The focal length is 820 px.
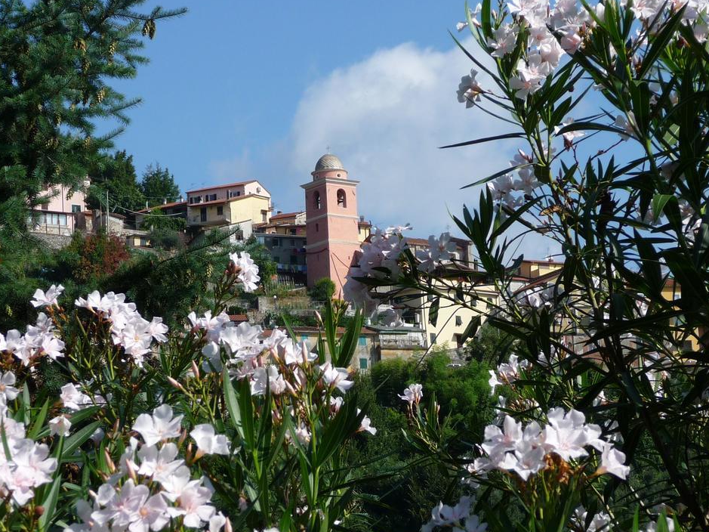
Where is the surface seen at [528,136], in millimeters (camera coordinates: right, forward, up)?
(328, 1549, 245)

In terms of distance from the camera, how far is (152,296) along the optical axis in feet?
17.6

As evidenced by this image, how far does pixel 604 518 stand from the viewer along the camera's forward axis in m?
1.43

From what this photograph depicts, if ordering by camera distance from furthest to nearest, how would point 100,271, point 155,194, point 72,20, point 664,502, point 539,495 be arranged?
point 155,194 > point 100,271 > point 72,20 > point 664,502 > point 539,495

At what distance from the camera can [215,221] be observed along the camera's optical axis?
45814mm

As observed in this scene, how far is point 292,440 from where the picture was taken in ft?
3.83

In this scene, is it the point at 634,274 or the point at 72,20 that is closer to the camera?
the point at 634,274

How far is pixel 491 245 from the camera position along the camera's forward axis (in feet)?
5.11

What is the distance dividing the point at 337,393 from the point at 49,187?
4.43 metres

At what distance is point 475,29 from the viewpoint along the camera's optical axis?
1.63 m

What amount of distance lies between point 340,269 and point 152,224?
13642 millimetres

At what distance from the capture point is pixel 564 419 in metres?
0.89

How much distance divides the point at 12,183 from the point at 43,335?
3525mm

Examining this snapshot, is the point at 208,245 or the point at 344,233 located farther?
the point at 344,233

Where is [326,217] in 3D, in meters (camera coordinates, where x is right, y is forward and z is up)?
(-1.45, 42.46, 2.52)

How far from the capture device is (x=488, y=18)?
1.58m

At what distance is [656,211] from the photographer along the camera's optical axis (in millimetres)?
1163

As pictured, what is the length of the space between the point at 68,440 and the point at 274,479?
0.33 metres

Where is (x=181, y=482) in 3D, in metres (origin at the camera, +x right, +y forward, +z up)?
(-0.17, 0.80, -0.21)

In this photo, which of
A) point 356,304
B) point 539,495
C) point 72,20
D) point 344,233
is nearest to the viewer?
point 539,495

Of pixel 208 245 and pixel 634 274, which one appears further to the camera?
pixel 208 245

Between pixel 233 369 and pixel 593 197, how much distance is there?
26.6 inches

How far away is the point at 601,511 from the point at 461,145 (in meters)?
0.72
